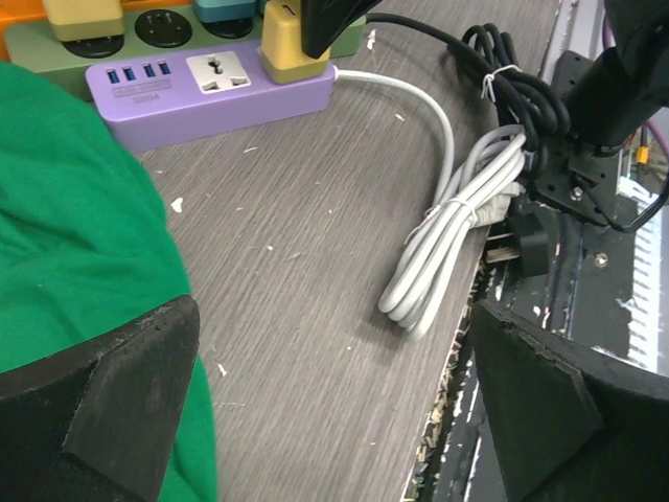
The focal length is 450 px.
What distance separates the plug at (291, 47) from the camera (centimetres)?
Around 27.9 centimetres
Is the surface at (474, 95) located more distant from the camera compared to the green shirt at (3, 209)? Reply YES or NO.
YES
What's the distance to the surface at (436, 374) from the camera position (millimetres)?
Around 265 millimetres
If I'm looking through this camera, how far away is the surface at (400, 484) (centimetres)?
Around 23.3 centimetres
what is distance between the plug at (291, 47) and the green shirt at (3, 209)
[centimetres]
Around 18.1 centimetres
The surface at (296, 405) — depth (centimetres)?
Around 24.0 centimetres
